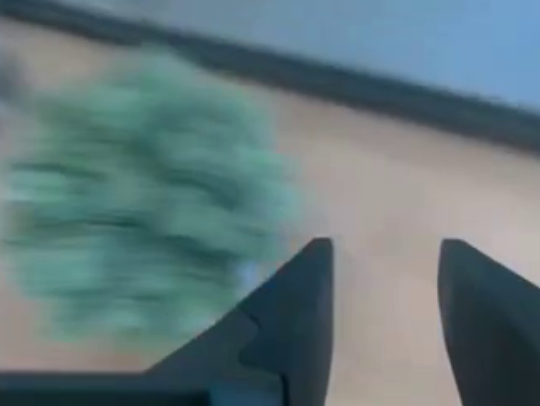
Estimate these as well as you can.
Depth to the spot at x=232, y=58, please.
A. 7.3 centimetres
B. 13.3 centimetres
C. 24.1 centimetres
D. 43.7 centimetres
D
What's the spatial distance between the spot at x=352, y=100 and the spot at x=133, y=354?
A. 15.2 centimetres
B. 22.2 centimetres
B
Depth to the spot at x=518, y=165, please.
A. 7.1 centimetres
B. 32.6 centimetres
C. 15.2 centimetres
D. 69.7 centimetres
B
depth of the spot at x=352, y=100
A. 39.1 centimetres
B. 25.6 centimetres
A
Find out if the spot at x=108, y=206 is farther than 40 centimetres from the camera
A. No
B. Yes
A
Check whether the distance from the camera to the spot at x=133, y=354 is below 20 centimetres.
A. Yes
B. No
B
